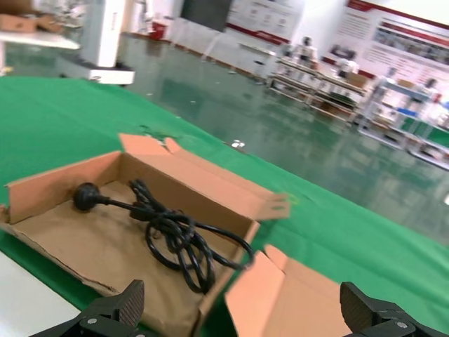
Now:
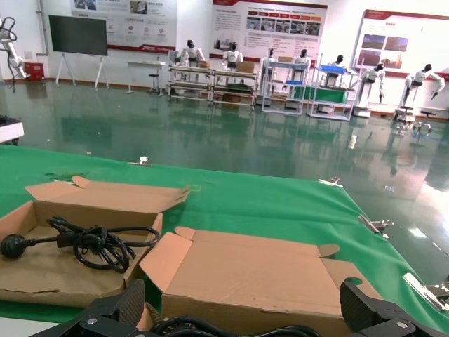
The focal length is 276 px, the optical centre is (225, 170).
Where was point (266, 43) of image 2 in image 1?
[388, 61]
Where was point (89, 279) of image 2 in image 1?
[152, 275]
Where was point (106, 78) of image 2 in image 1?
[214, 54]
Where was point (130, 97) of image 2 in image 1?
[231, 77]
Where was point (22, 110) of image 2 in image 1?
[136, 62]
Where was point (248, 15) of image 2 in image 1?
[380, 26]
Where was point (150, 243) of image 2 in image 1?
[241, 266]
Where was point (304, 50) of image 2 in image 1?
[433, 80]
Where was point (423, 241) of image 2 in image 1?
out of view
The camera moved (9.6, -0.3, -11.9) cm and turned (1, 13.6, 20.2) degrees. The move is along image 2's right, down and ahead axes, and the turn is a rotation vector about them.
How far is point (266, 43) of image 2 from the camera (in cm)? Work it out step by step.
In image 1: (388, 61)
Lens distortion: small
With the camera's turn undone = (388, 61) rotated by (-1, -13.6, -20.2) degrees = (269, 41)
Parallax in x = 269 − 266 = 3 px, too small to triangulate
Estimated depth ≈ 645.2 cm
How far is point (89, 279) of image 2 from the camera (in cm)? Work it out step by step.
In image 1: (152, 275)
Lens distortion: small
With the camera's turn undone = (152, 275) rotated by (-1, -13.6, -20.2) degrees = (124, 322)
Parallax in y = 322 − 279 = 43 px
Pixels from centre = 322 − 170 = 152 px
Depth = (focal length × move down − pixels from centre × move ahead) / parallax = (276 × (-0.3) − 152 × (-11.9)) / 43 = (-82.8 − (-1808.8)) / 43 = 1726 / 43 = 40.1 cm
